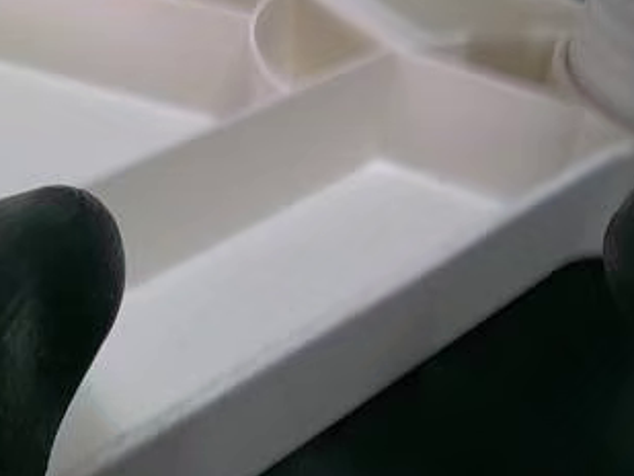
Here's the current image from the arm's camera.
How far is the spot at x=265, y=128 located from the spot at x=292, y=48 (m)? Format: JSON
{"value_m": 0.048}
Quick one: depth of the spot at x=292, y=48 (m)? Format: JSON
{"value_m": 0.208}
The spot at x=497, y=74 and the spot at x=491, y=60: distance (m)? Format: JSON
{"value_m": 0.004}
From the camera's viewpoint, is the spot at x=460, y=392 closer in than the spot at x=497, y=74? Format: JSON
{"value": true}
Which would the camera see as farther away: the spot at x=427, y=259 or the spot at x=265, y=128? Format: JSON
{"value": "spot at x=265, y=128"}
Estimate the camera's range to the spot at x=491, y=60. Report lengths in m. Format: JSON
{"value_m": 0.191}
